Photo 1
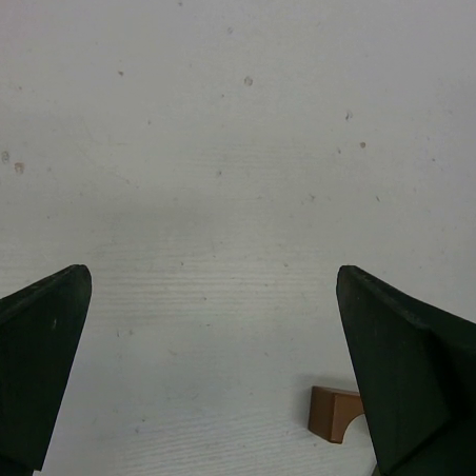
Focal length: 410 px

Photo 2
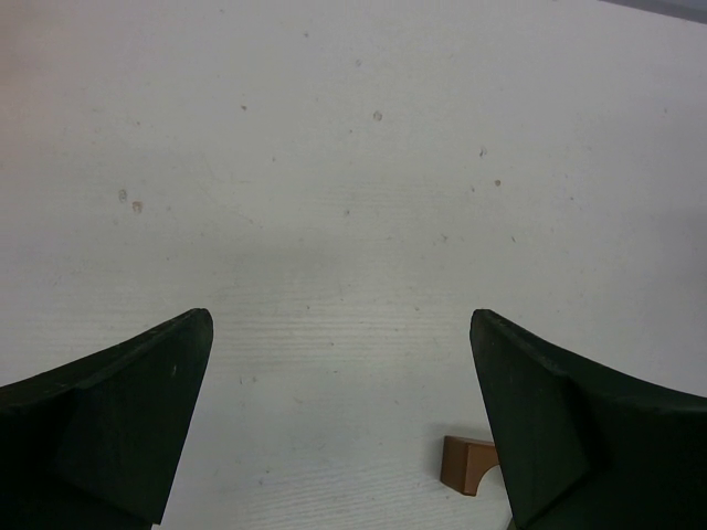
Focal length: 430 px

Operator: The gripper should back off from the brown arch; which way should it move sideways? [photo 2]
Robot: Left
